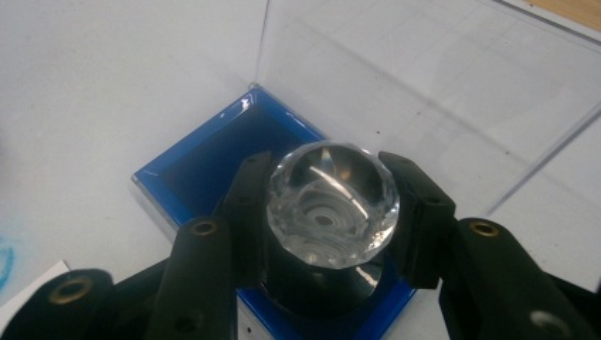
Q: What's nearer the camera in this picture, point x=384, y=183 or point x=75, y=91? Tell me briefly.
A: Pretty sure it's point x=384, y=183.
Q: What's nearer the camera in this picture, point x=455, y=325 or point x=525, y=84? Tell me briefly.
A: Pretty sure it's point x=455, y=325.
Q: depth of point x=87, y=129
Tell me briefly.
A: Its depth is about 18.9cm.
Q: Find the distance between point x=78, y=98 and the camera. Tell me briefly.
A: Looks like 20.2cm.
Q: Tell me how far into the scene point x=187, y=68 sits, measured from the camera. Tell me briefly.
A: It's roughly 21.4cm from the lens.
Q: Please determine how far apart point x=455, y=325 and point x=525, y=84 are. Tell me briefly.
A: Around 19.9cm, point to point.
